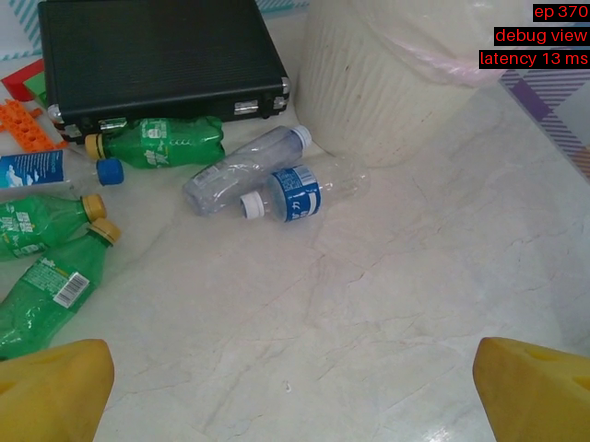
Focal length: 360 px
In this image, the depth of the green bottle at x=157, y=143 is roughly 42.2 centimetres.
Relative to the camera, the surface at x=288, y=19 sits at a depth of 64.1 centimetres.
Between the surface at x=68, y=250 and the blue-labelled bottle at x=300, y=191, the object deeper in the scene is the blue-labelled bottle at x=300, y=191.
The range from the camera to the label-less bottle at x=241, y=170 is 43.3 centimetres.
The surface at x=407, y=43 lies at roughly 32.9 centimetres from the camera.
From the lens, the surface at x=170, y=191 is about 45.9 centimetres away.
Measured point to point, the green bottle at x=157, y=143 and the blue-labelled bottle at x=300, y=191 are 17.7 centimetres apart.
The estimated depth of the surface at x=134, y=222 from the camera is 43.4 centimetres.
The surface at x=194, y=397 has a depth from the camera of 36.7 centimetres.
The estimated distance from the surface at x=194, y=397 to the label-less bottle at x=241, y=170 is 25.3 centimetres.
